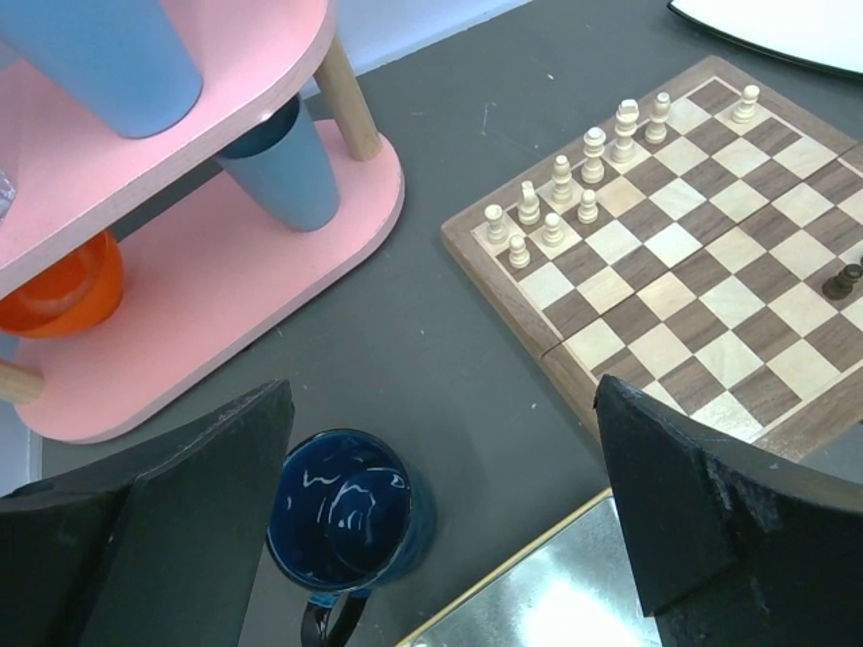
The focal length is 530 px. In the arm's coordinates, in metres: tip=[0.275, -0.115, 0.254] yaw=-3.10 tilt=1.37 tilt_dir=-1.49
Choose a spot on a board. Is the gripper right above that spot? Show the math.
Board: pixel (684, 295)
Going straight down, the gripper lands at: (515, 518)
Error right in the picture ≈ 0.129 m
Error up in the picture ≈ 0.140 m
Picture right, in the arm's axes = (cos(yaw), sin(yaw)) = (cos(-3.10), sin(-3.10)) = (-0.999, -0.042)
Picture up, in the arm's axes = (-sin(yaw), cos(yaw)) = (0.042, -0.999)
Move = error right × picture right + error up × picture up = 0.129 × (-0.999, -0.042) + 0.140 × (0.042, -0.999) = (-0.123, -0.145) m
New position = tip + move = (0.275, -0.115) + (-0.123, -0.145) = (0.152, -0.260) m
Length of the move = √((-0.123)² + (-0.145)²) = 0.190 m
Lined up (within 0.02 m)? 0.190 ≥ 0.02, so no
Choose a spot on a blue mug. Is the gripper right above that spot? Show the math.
Blue mug: pixel (355, 519)
Going straight down, the gripper lands at: (515, 518)
Error right in the picture ≈ -0.108 m
Error up in the picture ≈ 0.000 m
Picture right, in the arm's axes = (cos(yaw), sin(yaw)) = (cos(-3.10), sin(-3.10)) = (-0.999, -0.042)
Picture up, in the arm's axes = (-sin(yaw), cos(yaw)) = (0.042, -0.999)
Move = error right × picture right + error up × picture up = -0.108 × (-0.999, -0.042) + 0.000 × (0.042, -0.999) = (0.108, 0.005) m
New position = tip + move = (0.275, -0.115) + (0.108, 0.005) = (0.383, -0.110) m
Length of the move = √(0.108² + 0.005²) = 0.108 m
Lined up (within 0.02 m)? 0.108 ≥ 0.02, so no
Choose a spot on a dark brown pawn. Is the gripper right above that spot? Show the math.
Dark brown pawn: pixel (838, 289)
Going straight down, the gripper lands at: (515, 518)
Error right in the picture ≈ 0.220 m
Error up in the picture ≈ 0.129 m
Picture right, in the arm's axes = (cos(yaw), sin(yaw)) = (cos(-3.10), sin(-3.10)) = (-0.999, -0.042)
Picture up, in the arm's axes = (-sin(yaw), cos(yaw)) = (0.042, -0.999)
Move = error right × picture right + error up × picture up = 0.220 × (-0.999, -0.042) + 0.129 × (0.042, -0.999) = (-0.214, -0.138) m
New position = tip + move = (0.275, -0.115) + (-0.214, -0.138) = (0.061, -0.253) m
Length of the move = √((-0.214)² + (-0.138)²) = 0.255 m
Lined up (within 0.02 m)? 0.255 ≥ 0.02, so no
